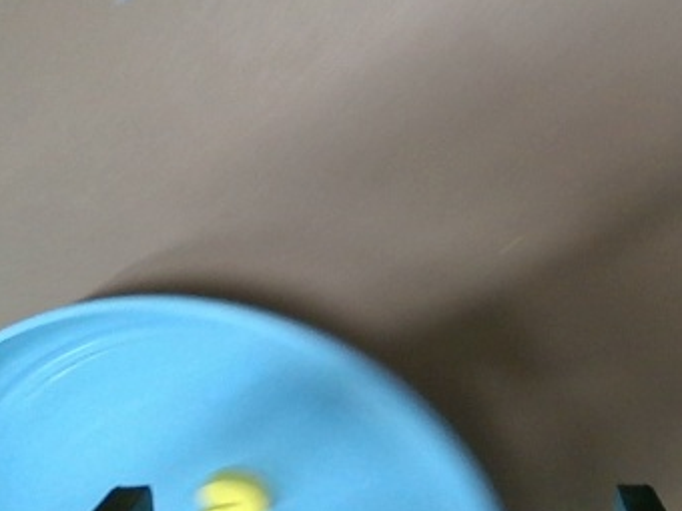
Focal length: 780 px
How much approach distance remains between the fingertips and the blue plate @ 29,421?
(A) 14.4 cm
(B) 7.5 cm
B
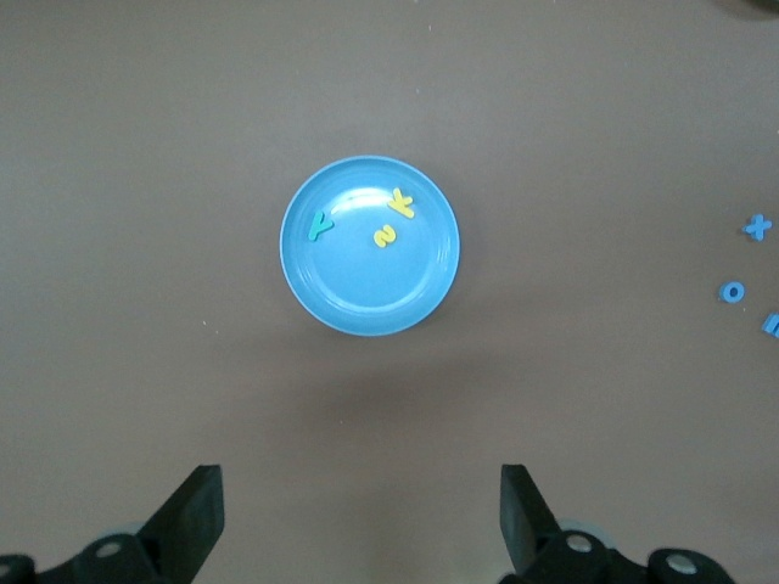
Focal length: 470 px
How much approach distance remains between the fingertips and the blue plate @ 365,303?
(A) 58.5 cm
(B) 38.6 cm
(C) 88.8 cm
B
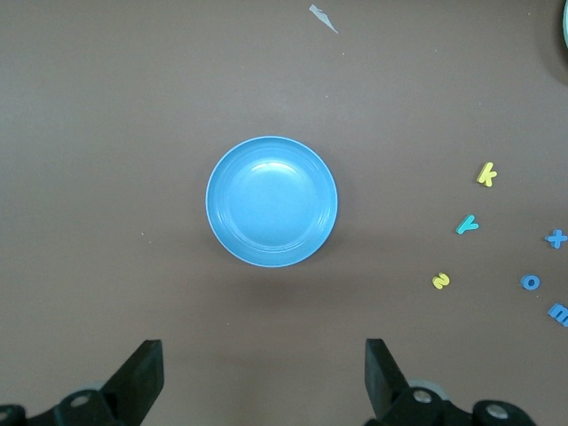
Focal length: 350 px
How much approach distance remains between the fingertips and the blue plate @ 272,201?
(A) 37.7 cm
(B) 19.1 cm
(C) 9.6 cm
A
